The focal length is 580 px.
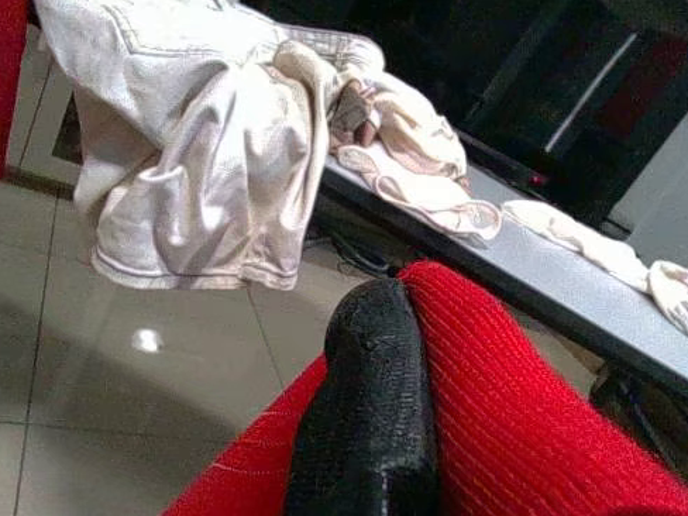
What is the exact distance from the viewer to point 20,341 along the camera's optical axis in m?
1.083

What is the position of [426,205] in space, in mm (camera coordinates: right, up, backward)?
(79, 49, -545)

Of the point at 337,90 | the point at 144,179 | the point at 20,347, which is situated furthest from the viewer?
the point at 20,347

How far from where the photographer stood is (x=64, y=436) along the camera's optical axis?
96.2cm

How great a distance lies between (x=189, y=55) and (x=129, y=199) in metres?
0.121

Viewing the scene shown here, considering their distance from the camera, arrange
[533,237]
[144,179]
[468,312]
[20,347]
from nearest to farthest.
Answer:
[468,312], [144,179], [533,237], [20,347]

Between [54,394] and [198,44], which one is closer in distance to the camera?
[198,44]

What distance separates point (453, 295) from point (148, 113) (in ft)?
1.351

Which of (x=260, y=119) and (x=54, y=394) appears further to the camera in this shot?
(x=54, y=394)

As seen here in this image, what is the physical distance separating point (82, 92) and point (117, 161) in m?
0.063

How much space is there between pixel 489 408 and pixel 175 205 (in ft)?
1.374

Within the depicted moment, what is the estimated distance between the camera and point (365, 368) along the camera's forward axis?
0.212 feet

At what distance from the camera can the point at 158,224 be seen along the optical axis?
1.495 ft

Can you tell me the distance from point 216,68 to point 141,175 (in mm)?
101

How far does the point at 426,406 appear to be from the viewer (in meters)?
0.063

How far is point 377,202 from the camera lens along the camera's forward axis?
52.3 cm

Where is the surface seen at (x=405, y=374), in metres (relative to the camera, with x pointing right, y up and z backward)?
(0.007, -0.013, -0.064)

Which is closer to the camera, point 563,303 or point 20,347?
point 563,303

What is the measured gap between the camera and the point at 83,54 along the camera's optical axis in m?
0.446

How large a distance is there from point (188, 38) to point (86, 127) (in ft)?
0.373

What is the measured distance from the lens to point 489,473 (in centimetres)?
5.6

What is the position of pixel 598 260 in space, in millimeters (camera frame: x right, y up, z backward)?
(400, -5, -875)

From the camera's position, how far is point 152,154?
0.465m
